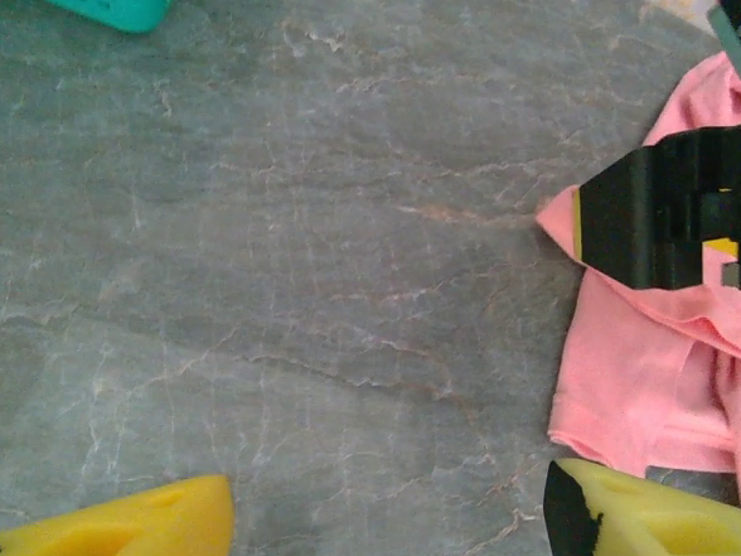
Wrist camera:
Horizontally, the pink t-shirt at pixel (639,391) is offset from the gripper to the right.
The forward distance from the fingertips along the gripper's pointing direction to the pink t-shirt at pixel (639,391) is 16.3cm.
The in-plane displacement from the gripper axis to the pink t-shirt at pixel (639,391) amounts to 14.3cm right and 9.5cm down.
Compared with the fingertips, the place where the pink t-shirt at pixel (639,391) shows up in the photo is higher.
